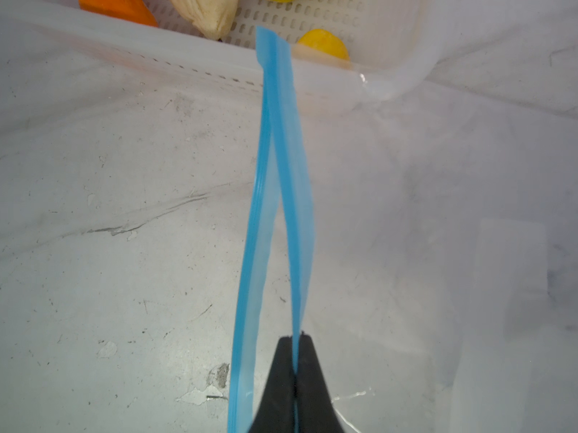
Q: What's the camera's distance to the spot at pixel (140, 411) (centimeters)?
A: around 20.8 cm
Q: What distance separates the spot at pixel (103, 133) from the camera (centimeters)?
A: around 24.1 cm
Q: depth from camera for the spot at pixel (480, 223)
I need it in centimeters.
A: around 20.4 cm
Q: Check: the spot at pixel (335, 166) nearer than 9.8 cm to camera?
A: no
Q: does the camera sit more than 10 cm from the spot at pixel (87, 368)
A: yes
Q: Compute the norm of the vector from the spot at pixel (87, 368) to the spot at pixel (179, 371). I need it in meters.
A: around 0.083 m
